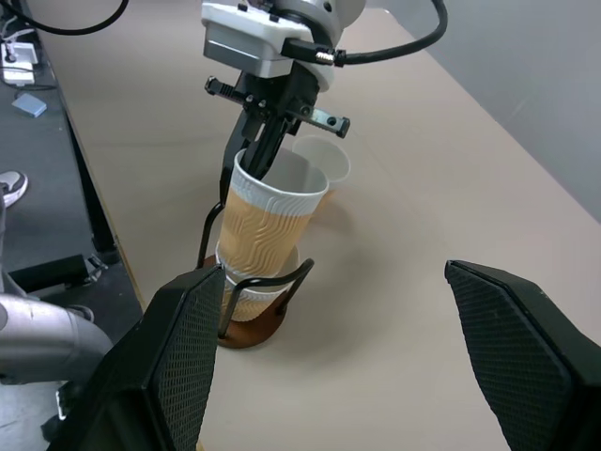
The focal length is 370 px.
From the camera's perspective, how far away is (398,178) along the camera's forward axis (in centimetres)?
56.1

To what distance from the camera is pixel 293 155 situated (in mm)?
295

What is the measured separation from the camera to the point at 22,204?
1.107 meters

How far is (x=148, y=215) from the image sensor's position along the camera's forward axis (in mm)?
398

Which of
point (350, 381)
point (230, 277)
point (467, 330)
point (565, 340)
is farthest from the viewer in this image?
point (350, 381)

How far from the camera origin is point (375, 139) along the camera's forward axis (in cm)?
59.6

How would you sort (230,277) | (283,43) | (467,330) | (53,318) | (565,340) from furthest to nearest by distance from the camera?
(53,318) > (230,277) > (283,43) > (467,330) > (565,340)

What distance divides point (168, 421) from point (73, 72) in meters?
0.547

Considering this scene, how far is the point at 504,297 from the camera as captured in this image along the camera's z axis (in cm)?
7.6

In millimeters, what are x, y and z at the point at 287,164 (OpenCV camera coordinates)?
(-6, -49, 295)

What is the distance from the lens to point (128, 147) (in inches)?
17.33

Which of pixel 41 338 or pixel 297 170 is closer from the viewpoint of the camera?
pixel 297 170

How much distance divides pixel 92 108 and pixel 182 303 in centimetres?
47.4

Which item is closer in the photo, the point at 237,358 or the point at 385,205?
the point at 237,358

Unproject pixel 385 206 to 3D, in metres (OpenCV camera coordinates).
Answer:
(0.125, -0.028, 0.519)

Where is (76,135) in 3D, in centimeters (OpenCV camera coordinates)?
(-25.6, -10.5, 42.7)

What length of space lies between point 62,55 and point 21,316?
1.109ft

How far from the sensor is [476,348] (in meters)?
0.088

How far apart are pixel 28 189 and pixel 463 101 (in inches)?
49.18

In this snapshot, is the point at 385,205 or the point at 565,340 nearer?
the point at 565,340

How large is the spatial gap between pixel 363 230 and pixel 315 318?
5.73 inches

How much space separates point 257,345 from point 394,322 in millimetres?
161

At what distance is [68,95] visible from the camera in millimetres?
456
